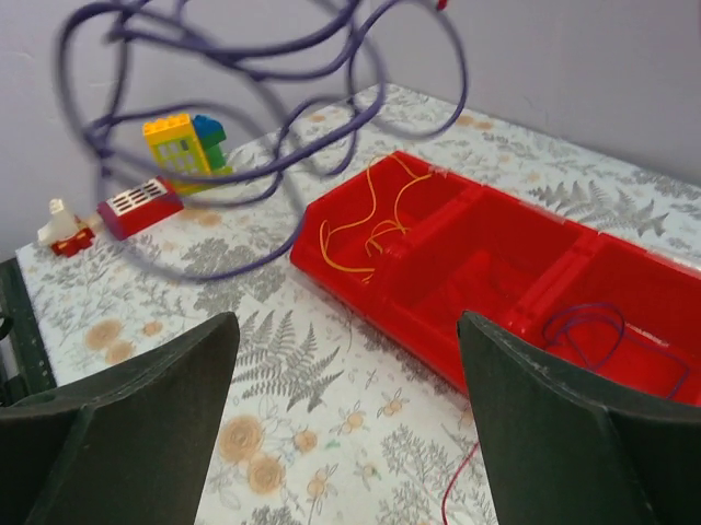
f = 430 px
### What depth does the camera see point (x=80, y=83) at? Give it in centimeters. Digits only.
60.3

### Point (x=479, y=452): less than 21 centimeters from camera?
No.

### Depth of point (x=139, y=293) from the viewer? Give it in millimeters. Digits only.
503

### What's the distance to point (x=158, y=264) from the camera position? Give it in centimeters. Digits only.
53.7

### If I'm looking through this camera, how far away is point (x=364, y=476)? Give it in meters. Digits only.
0.325

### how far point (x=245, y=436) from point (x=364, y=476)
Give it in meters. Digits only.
0.105

